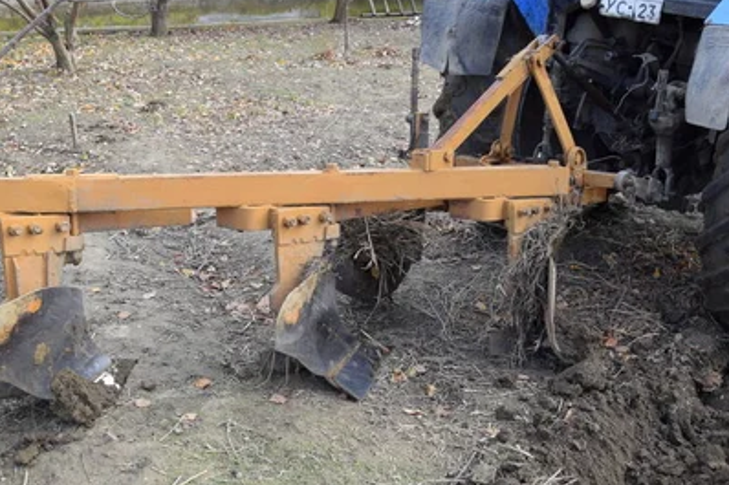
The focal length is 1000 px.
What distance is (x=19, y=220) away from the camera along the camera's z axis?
3284 millimetres

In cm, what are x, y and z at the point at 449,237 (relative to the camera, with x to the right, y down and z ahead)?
(46, -3, 542)

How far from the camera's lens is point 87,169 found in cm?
683

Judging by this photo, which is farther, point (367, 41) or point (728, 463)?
point (367, 41)

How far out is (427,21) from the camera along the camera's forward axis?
4844 mm

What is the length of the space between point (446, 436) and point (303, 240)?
2.87 ft

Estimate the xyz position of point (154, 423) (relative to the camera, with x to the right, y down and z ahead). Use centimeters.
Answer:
(-73, 63, 349)

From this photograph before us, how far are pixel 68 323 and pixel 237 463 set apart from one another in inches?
30.5

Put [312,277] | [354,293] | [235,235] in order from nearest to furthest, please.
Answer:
[312,277] < [354,293] < [235,235]

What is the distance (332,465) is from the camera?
331 cm

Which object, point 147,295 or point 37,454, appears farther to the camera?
point 147,295

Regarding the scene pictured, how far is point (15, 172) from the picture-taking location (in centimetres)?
683

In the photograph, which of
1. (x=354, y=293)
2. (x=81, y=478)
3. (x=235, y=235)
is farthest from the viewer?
(x=235, y=235)

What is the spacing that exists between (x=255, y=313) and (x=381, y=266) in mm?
624

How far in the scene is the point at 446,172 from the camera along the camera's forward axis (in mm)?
3851

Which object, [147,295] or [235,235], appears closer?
[147,295]

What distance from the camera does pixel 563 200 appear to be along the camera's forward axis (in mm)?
4167

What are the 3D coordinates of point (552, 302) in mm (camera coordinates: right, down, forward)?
(741, 239, 3953)

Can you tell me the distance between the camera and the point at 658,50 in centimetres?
439

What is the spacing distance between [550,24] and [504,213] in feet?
3.57

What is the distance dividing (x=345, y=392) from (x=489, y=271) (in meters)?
1.41

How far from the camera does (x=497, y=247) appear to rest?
17.2ft

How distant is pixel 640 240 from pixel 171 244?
2.48 meters
